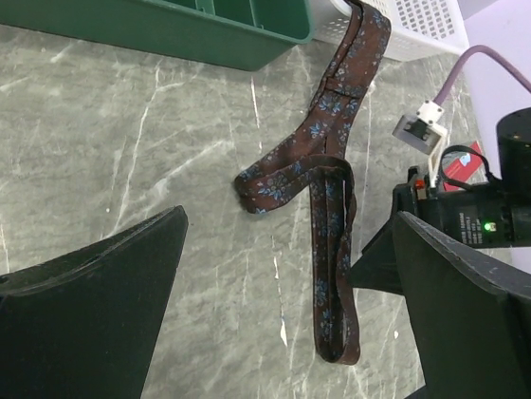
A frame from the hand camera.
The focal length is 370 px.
Query: Compute the distance along the gripper's forward axis from the finger tips to the green tray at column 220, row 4. In millimeters, please.
Result: 312
Query: distance left right from fingers to the green tray? In millimeters, please.
Result: left: 86
